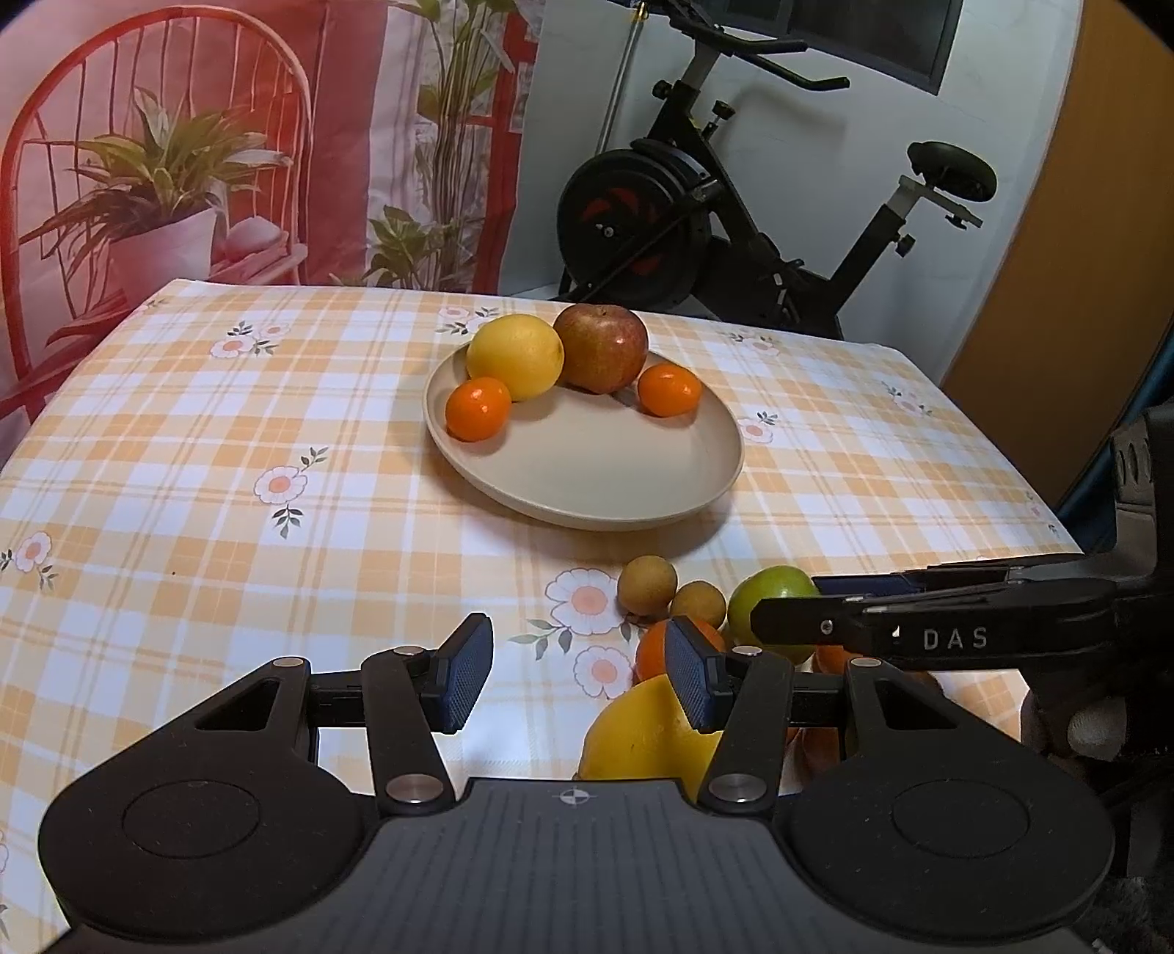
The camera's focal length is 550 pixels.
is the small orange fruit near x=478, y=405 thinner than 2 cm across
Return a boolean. false
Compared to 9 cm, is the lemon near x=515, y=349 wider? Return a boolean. false
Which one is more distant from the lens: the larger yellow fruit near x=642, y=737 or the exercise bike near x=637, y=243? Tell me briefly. The exercise bike, by depth.
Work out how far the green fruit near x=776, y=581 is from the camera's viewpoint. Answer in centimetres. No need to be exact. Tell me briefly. About 22 cm from the camera.
